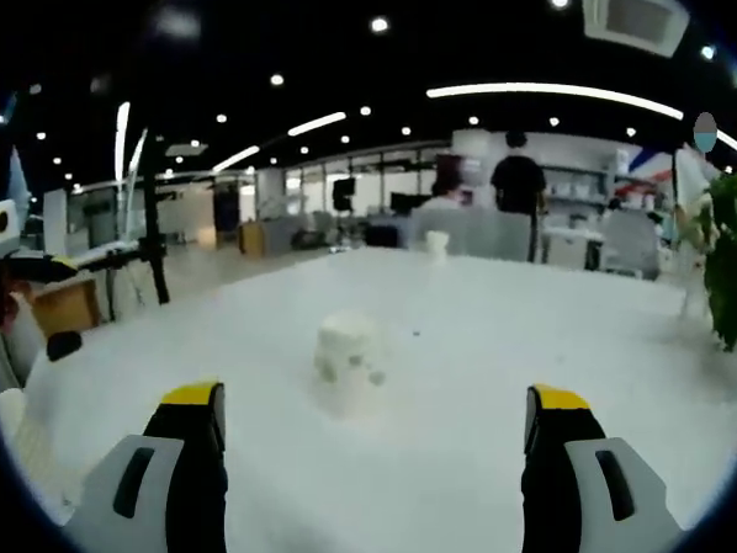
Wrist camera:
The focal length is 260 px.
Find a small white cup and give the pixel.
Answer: <438, 245>
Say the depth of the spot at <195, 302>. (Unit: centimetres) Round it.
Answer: 48
